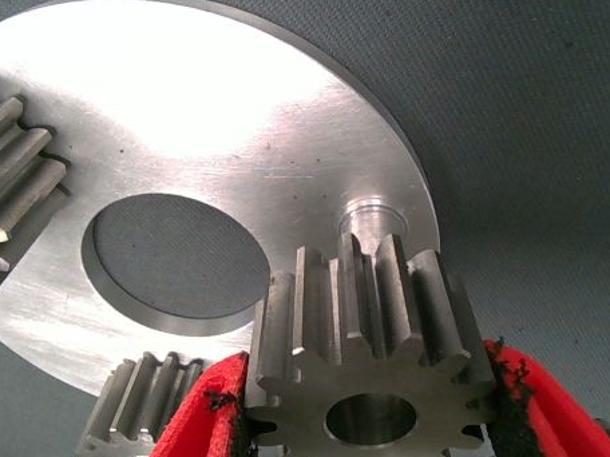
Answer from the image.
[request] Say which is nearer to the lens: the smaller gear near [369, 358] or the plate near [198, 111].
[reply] Looks like the smaller gear.
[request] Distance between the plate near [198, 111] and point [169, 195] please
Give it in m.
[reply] My estimate is 0.030 meters.
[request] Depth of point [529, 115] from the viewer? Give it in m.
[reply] About 0.113 meters from the camera.
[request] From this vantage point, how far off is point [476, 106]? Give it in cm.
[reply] 11.3 centimeters from the camera.
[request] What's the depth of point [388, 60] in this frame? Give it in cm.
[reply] 10.9 centimeters, roughly.
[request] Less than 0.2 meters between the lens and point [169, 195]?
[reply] yes
